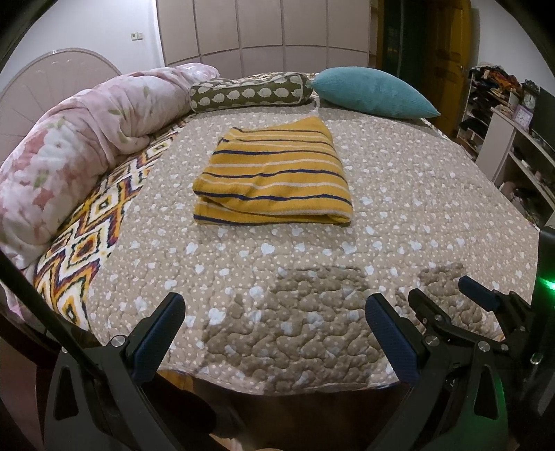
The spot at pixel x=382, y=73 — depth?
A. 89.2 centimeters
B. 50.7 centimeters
B
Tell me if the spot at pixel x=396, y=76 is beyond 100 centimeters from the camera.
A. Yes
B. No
A
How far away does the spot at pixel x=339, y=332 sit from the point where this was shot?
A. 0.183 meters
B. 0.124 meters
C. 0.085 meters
A
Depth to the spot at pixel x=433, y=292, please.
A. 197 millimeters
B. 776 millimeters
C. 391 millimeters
A
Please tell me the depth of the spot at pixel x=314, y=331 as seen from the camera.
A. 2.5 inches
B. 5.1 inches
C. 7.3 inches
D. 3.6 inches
C
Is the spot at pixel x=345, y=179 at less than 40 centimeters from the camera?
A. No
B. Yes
B
